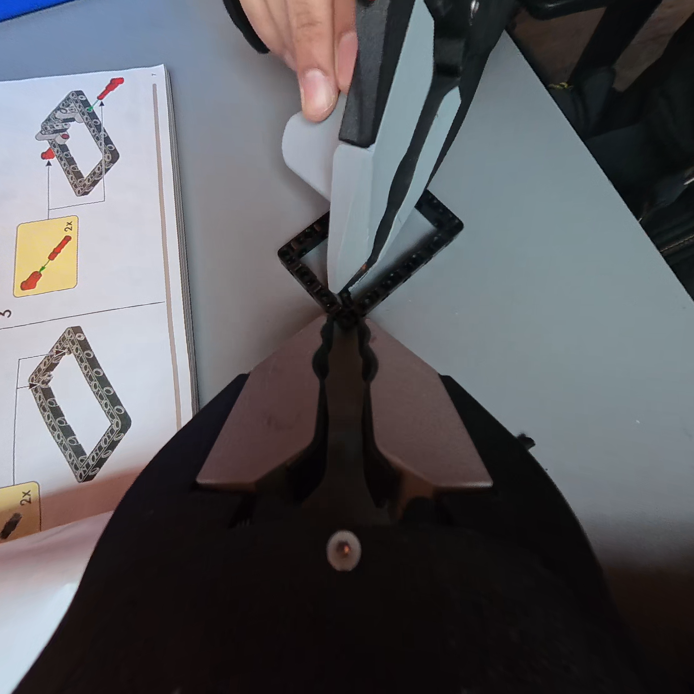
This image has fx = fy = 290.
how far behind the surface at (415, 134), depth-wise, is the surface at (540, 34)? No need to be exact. by 38in
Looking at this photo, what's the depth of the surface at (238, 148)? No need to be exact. Its depth is about 7in.
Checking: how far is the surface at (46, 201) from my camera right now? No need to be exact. Around 6in.
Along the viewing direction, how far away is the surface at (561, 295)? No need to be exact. Close to 6in.
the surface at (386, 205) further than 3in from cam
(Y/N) Y
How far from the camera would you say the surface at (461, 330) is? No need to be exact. Approximately 6in.
